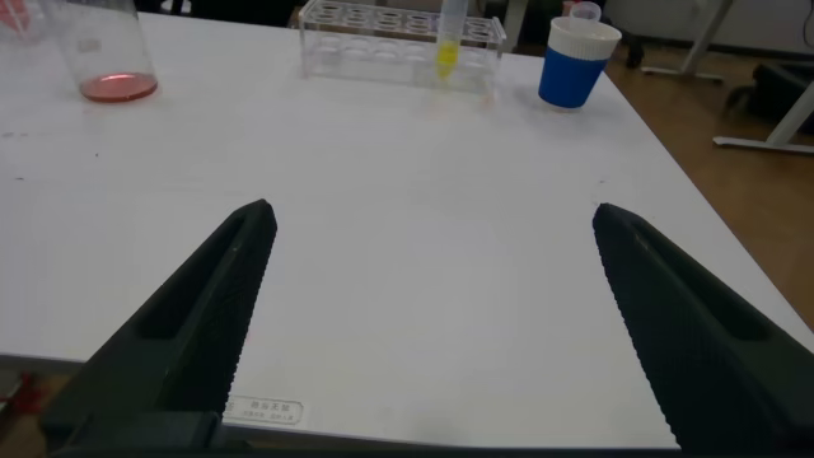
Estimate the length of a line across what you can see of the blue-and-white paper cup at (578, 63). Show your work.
Actual span ≈ 6.5 cm
Edges: (546, 58), (603, 68)
Apparent span = √((603 - 546)² + (68 - 58)²) = 58 px
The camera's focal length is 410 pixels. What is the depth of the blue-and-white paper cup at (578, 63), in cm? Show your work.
Distance from the camera = focal length × actual span / apparent span = 410 × 6.5 / 58 = 45.9 cm
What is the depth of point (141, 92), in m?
0.433
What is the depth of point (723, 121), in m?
2.252
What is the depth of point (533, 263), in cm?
31.2
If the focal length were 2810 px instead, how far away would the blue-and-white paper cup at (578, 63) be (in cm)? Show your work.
Distance from the camera = focal length × actual span / apparent span = 2810 × 6.5 / 58 = 314.9 cm
